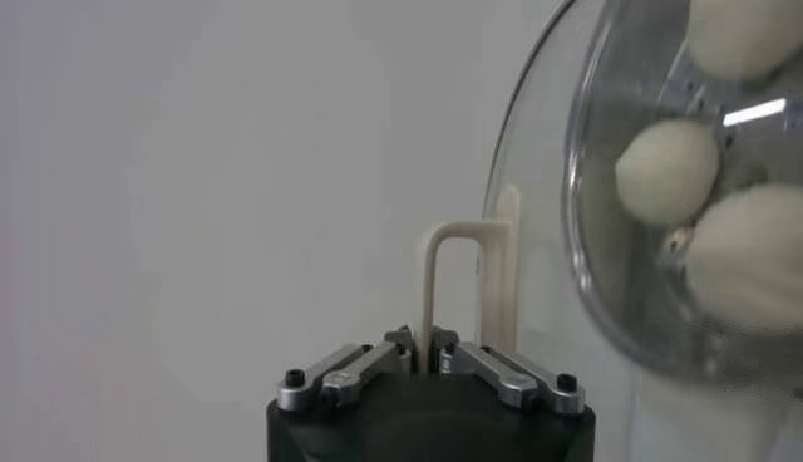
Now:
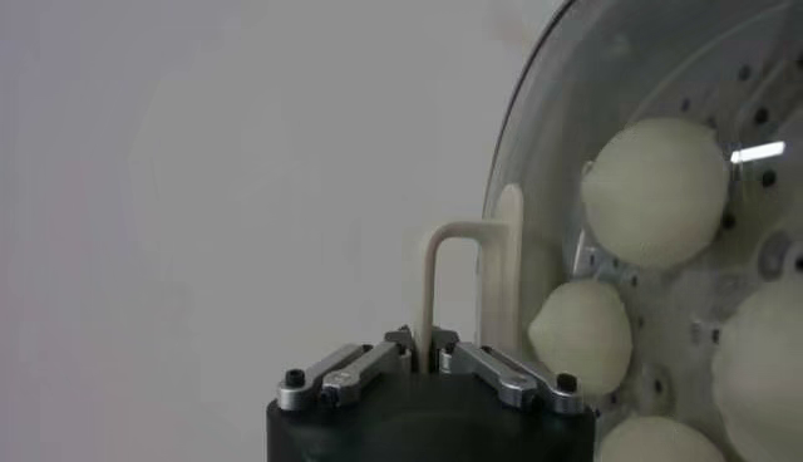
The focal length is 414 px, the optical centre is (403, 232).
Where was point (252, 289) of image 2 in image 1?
[320, 185]
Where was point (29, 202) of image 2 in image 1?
[119, 92]
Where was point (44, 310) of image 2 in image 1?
[128, 192]
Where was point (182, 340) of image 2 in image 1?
[252, 229]
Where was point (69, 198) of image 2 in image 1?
[155, 91]
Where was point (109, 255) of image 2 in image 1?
[189, 145]
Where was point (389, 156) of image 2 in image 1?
[454, 70]
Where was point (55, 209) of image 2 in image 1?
[142, 99]
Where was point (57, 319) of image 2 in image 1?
[139, 201]
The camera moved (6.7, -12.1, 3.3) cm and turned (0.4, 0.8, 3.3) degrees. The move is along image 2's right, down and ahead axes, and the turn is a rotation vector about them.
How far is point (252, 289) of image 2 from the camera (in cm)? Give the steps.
In image 1: (320, 185)
Lens distortion: small
With the camera's turn undone = (320, 185) rotated by (-0.4, -0.8, -3.3) degrees = (312, 193)
Parallax in y = 193 − 289 = -96 px
Pixels from centre = 193 − 232 = -39 px
Depth = (focal length × move down − pixels from centre × move ahead) / parallax = (414 × (-12.1) − (-39) × 3.3) / (-96) = (-5009.4 − (-128.7)) / (-96) = -4880.7 / (-96) = 50.8 cm
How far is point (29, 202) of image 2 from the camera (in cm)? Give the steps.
In image 1: (119, 92)
Lens distortion: small
With the camera's turn undone = (119, 92) rotated by (-0.4, -0.8, -3.3) degrees = (103, 111)
Parallax in y = 111 − 202 = -91 px
Pixels from centre = 111 − 232 = -121 px
Depth = (focal length × move down − pixels from centre × move ahead) / parallax = (414 × (-12.1) − (-121) × 3.3) / (-91) = (-5009.4 − (-399.3)) / (-91) = -4610.1 / (-91) = 50.7 cm
